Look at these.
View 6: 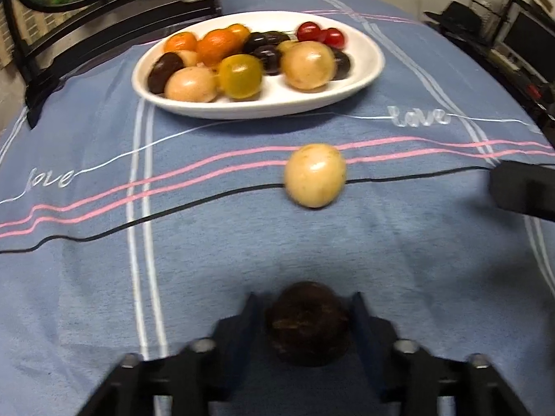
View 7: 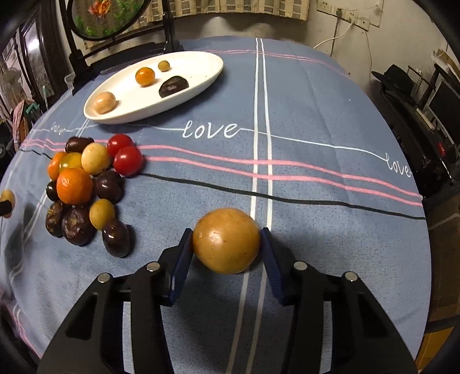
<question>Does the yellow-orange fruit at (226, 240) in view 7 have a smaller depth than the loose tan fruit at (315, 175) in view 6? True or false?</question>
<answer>true</answer>
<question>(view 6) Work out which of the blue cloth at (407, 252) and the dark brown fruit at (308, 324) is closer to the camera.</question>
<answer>the dark brown fruit</answer>
